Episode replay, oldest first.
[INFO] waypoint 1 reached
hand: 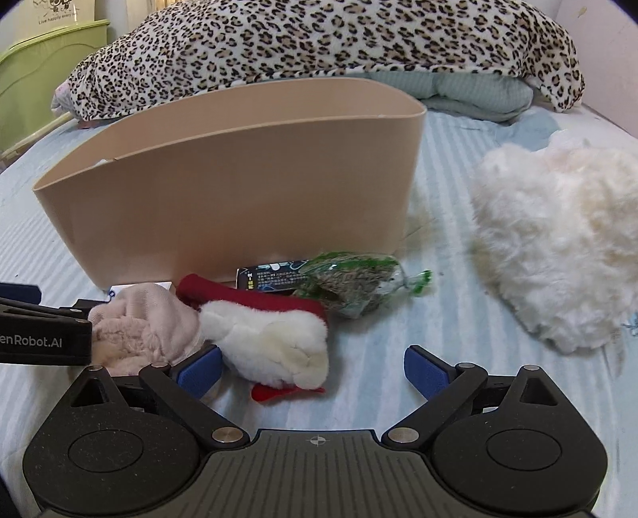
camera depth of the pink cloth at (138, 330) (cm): 12.4
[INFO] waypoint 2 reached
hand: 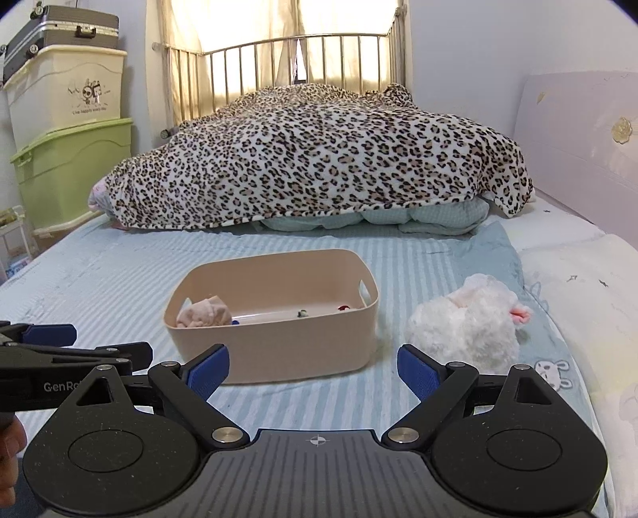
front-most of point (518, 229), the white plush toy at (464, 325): white plush toy at (464, 325)
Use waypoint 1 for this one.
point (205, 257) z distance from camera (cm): 19.0
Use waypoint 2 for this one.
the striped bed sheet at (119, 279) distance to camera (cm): 67.0
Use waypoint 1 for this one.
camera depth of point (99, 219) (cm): 15.3
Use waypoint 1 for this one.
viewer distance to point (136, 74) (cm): 54.8
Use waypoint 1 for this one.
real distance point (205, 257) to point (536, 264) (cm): 21.6
